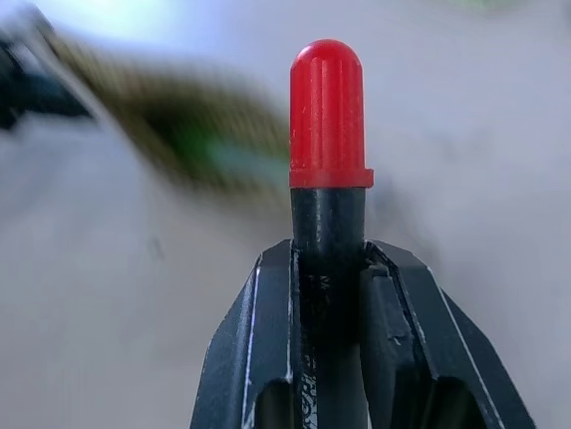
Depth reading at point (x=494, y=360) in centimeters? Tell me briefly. Close to 6.1 cm.
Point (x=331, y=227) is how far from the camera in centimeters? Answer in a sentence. I'd say 8.4 cm.
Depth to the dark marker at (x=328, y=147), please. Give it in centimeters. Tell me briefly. Looks like 8.4 cm.
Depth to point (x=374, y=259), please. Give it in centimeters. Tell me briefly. Approximately 8.9 cm.
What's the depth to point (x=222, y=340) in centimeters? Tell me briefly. Looks like 6.5 cm.
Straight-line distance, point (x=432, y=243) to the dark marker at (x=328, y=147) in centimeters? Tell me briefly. ~11.6 cm
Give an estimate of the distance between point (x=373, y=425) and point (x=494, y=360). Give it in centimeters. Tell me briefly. roughly 2.5 cm
